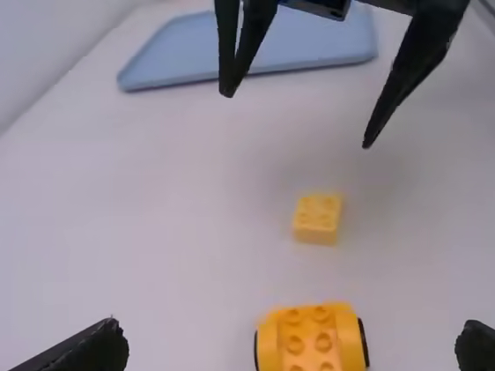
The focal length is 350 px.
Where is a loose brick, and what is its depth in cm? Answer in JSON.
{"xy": [318, 219], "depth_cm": 24.7}
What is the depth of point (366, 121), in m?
0.35
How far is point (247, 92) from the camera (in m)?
0.43
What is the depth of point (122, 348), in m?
0.09
